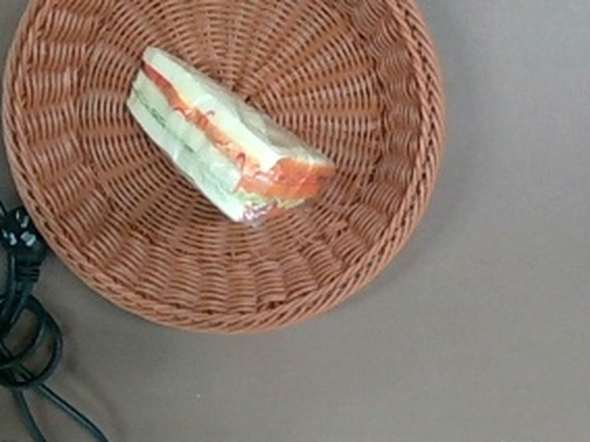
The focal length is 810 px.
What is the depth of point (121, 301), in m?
0.557
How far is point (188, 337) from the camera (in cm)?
62.2
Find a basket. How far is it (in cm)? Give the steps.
Pixel: (370, 200)
Endpoints: (3, 112), (443, 112)
Size in the image = 443 - 3 = 440 px
Actual size: about 29.0 cm
Distance from the camera = focal length * actual size / size in the image = 810 * 29.0 / 440 = 53.4 cm
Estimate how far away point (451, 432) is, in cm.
63.8
